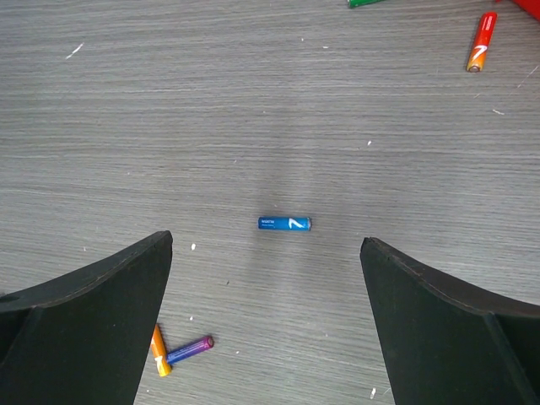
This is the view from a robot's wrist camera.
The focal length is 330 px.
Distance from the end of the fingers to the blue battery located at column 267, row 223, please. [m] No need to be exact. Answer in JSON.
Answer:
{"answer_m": 0.12}
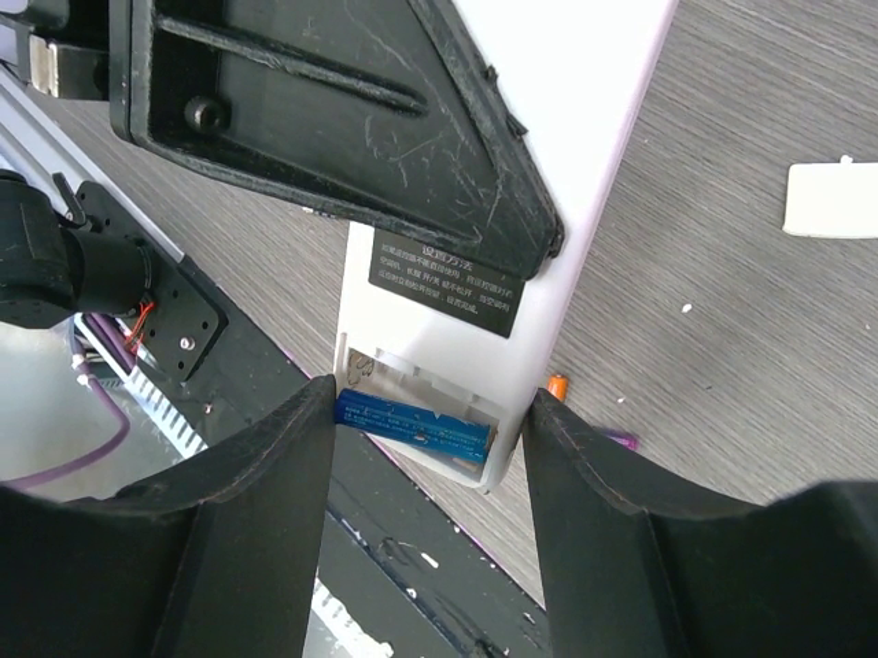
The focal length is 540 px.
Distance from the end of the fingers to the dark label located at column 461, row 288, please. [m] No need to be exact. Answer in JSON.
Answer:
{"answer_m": 0.04}
